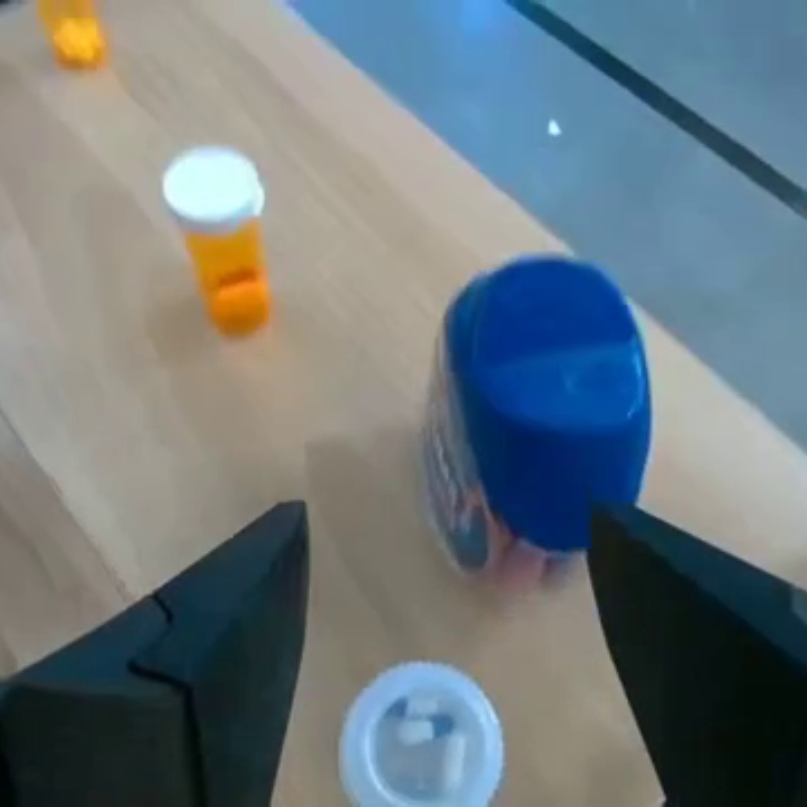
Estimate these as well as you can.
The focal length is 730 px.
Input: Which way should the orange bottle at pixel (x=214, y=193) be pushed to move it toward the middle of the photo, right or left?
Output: right
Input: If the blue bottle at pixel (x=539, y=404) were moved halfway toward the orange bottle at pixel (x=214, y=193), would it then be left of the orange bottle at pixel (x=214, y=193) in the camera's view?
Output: no
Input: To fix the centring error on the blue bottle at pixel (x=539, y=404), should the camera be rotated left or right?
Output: right
